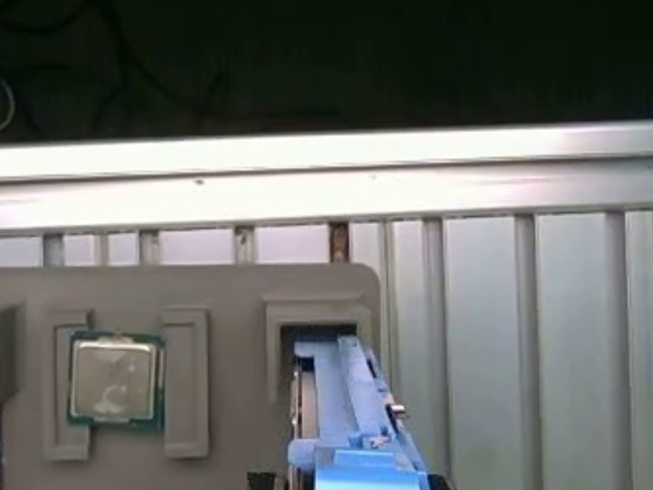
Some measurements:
What's the z-distance of the processor chip at <114, 381> from the camera? Use a full sentence. Answer: Looking through the camera, the processor chip at <114, 381> is about 30.6 centimeters away.
What distance separates the disk at <340, 406> from pixel <583, 100>? Use a full sentence. Answer: The distance of the disk at <340, 406> from pixel <583, 100> is about 111.1 centimeters.
what is distance of the disk at <340, 406> to the camera
Use a full sentence. Answer: Measured from the camera, the disk at <340, 406> is 18.7 centimeters away.
Report the point-to-point distance between the processor chip at <114, 381> and the grey holder tray at <234, 316>. Use a full sentence. Answer: The distance of the processor chip at <114, 381> from the grey holder tray at <234, 316> is about 5.3 centimeters.
What is the true 3D distance from pixel <175, 447> to pixel <351, 489>? Use a full sentence. Answer: The distance from pixel <175, 447> to pixel <351, 489> is 19.1 centimeters.
Not the pixel distance, the real one: how far is pixel <228, 185> from pixel <55, 483>? Use a full sentence. Answer: The actual distance between pixel <228, 185> and pixel <55, 483> is close to 14.1 centimeters.
Estimate depth: the grey holder tray at <234, 316>. Use a full sentence. Answer: In camera coordinates, the grey holder tray at <234, 316> has a depth of 31.9 centimeters.
what depth is pixel <387, 228> at
Use a full sentence. Answer: From the look of it, pixel <387, 228> is 33.2 centimeters from the camera.
